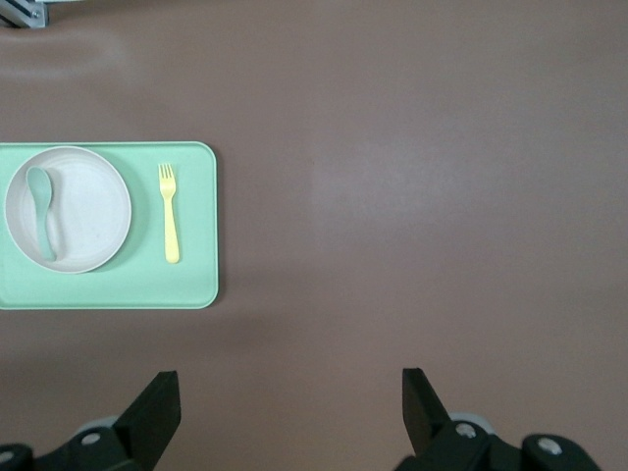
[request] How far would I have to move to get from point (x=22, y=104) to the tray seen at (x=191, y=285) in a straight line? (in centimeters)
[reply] Approximately 40 centimeters.
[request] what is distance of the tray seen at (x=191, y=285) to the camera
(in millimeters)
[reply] Approximately 608 millimeters.
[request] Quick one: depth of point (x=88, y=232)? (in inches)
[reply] Approximately 24 inches.
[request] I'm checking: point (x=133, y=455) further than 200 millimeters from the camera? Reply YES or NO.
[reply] NO.
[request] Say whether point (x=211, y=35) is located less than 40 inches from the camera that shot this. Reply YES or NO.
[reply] YES.
